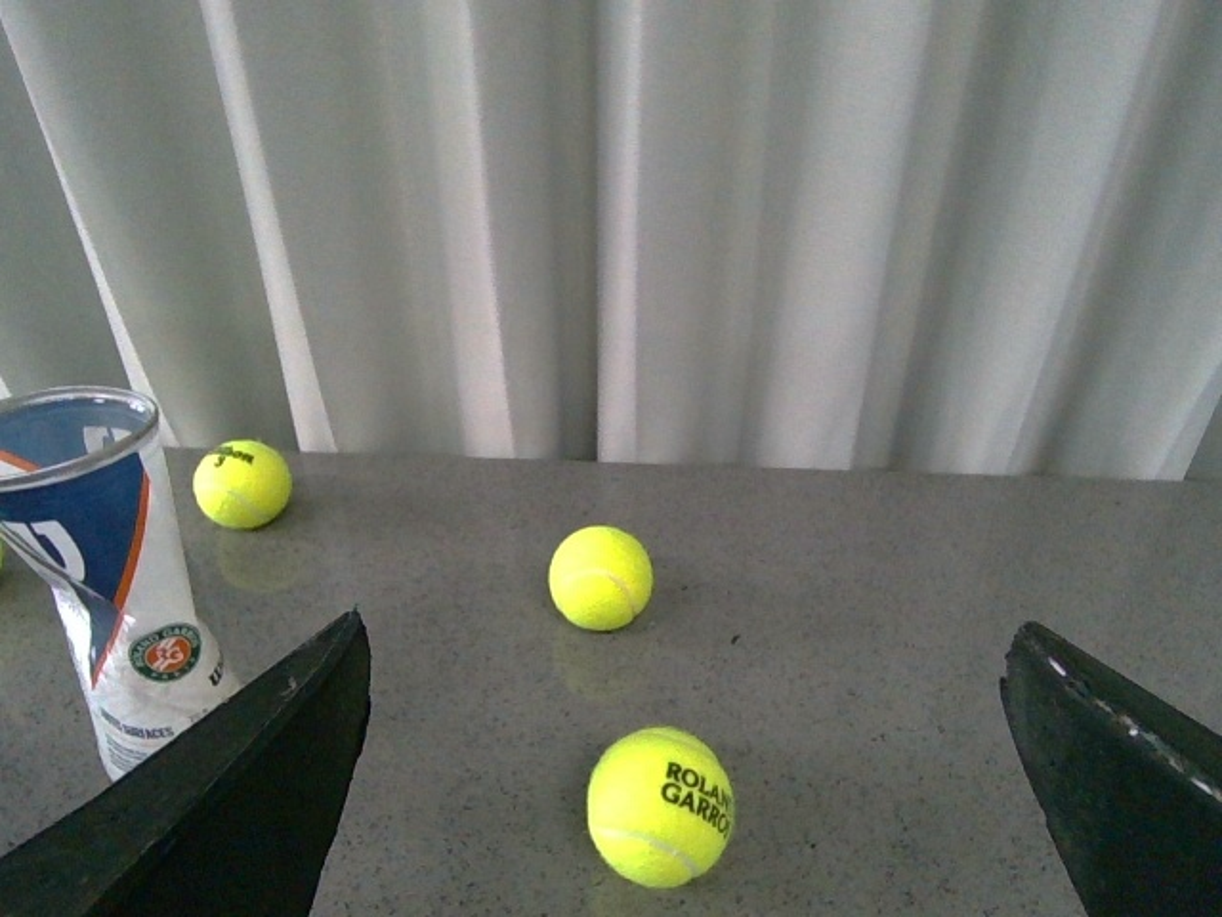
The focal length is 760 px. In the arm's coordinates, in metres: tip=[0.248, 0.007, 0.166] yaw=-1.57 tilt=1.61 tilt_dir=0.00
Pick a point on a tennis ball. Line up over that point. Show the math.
Tennis ball: at (659, 801)
Where the gripper would land: below the image
Gap right in the image ≈ 0.007 m
Gap up in the image ≈ 0.148 m
Image right, in the arm's axes = (cos(yaw), sin(yaw)) = (cos(-1.57), sin(-1.57)) = (0.001, -1.000)
Image up, in the arm's axes = (-sin(yaw), cos(yaw)) = (1.000, 0.001)
Move = gap right * image right + gap up * image up = 0.007 * (0.001, -1.000) + 0.148 * (1.000, 0.001) = (0.148, -0.007) m
Goal = tip + move = (0.248, 0.007) + (0.148, -0.007) = (0.396, 0.000) m
Length of the move = sqrt(0.148^2 + (-0.007)^2) = 0.148 m
Already lined up (within 0.02 m)? 0.148 >= 0.02, so no
